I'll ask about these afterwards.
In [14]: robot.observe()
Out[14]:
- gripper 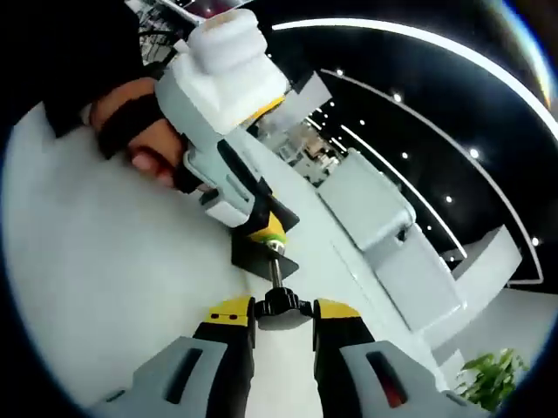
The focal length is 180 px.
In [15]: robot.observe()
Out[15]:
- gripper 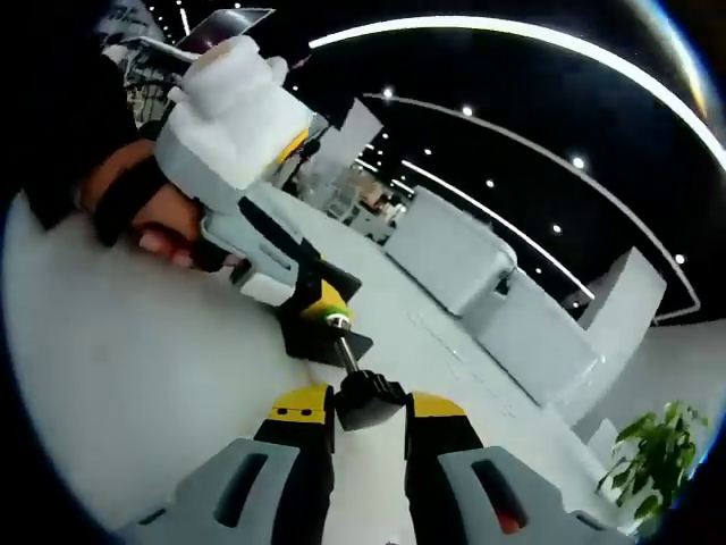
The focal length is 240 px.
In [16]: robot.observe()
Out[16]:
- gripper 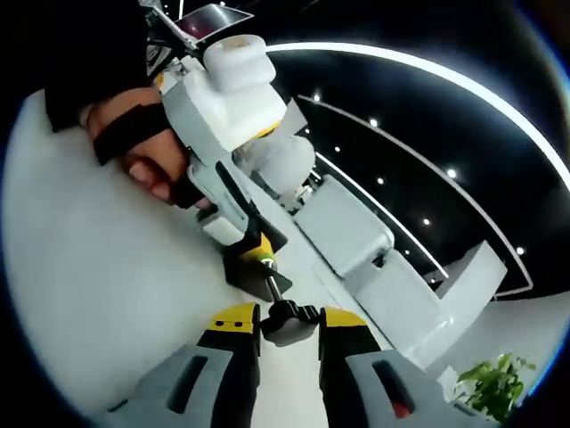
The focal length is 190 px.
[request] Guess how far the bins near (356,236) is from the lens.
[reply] Roughly 71.7 cm.
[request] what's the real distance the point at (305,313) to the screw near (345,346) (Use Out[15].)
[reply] Roughly 3.9 cm.
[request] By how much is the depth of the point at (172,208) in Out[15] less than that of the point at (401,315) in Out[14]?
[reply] 42.8 cm.
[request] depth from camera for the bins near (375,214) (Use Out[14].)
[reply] Roughly 66.6 cm.
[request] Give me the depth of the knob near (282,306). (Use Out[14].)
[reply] Roughly 9.7 cm.
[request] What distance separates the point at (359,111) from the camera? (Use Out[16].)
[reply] Roughly 312.4 cm.
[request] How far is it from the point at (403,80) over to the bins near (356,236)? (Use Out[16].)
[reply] Roughly 262.3 cm.
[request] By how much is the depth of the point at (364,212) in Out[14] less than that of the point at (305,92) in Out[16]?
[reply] 323.1 cm.
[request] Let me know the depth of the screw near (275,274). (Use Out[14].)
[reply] Roughly 12.7 cm.
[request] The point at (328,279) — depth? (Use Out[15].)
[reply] Roughly 17.5 cm.
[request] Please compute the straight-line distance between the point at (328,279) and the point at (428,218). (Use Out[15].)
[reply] Roughly 67.3 cm.
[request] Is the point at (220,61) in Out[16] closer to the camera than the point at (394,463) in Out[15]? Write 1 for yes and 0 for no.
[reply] 1
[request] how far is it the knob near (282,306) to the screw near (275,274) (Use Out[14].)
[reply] Roughly 3.2 cm.
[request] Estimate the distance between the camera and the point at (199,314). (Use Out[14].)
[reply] Roughly 8.8 cm.
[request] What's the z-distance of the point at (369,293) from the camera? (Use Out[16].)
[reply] Roughly 62.6 cm.
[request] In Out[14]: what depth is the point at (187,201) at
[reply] Roughly 14.9 cm.
